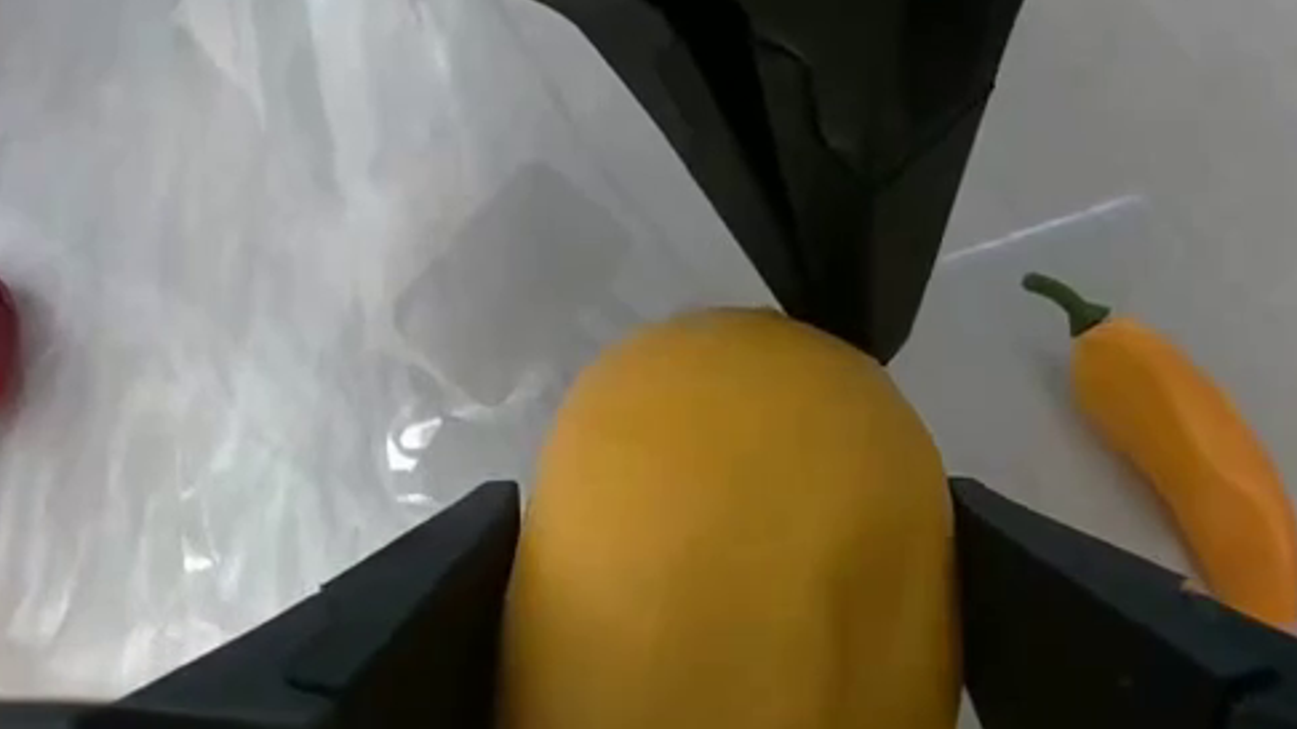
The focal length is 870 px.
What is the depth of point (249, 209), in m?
0.17
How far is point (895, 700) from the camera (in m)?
0.08
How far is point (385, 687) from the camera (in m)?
0.07
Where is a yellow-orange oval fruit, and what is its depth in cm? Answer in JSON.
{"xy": [729, 719], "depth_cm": 7.4}
